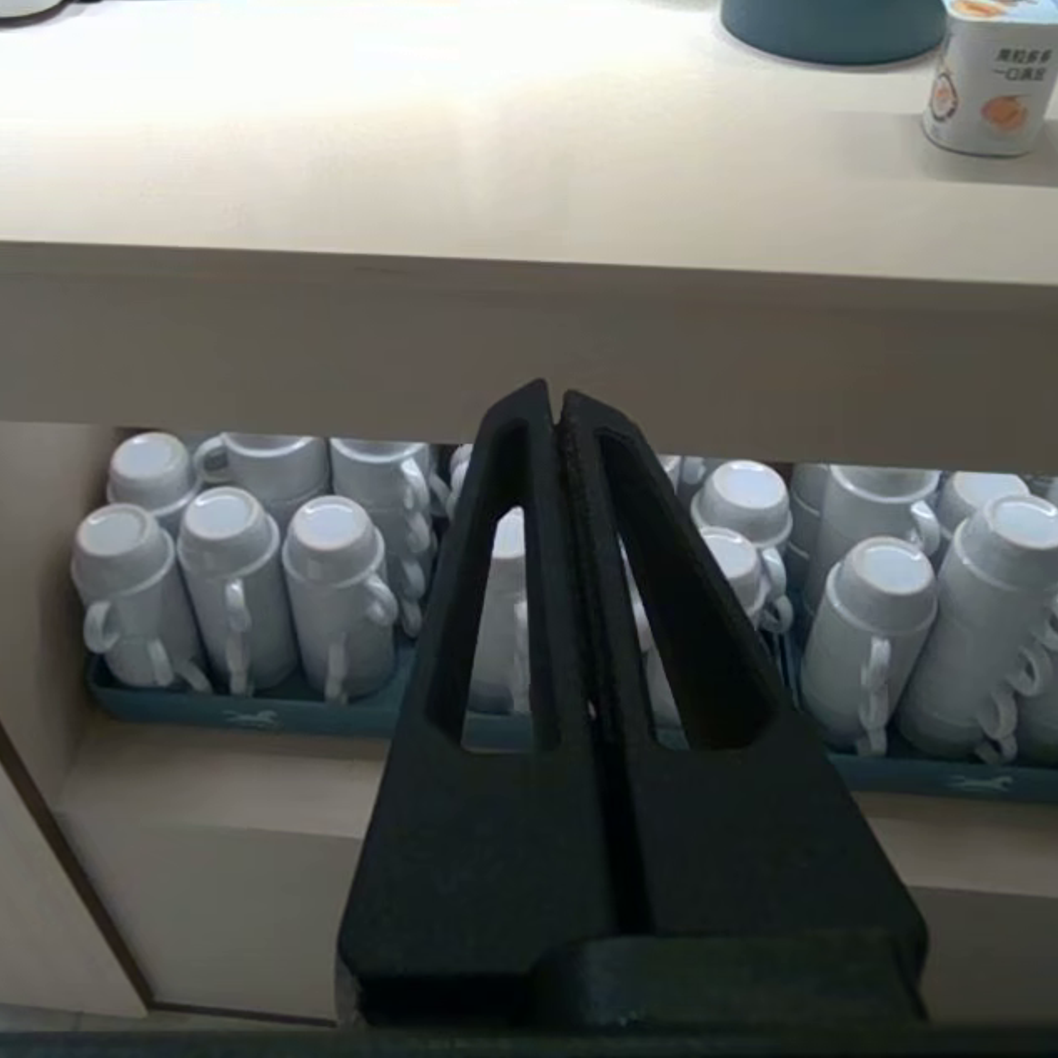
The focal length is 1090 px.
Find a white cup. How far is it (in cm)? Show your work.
Location: (122, 568)
Edge pixels: (84, 616), (186, 592)
Span in pixels = √((186 - 84)² + (616 - 592)²) = 105 px
Physical span ≈ 7.0 cm
Depth = focal length · physical span / span in pixels = 1090 · 7.0 / 105 = 72.7 cm
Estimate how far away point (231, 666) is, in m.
0.798
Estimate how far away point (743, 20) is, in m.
0.564
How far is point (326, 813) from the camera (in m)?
0.790
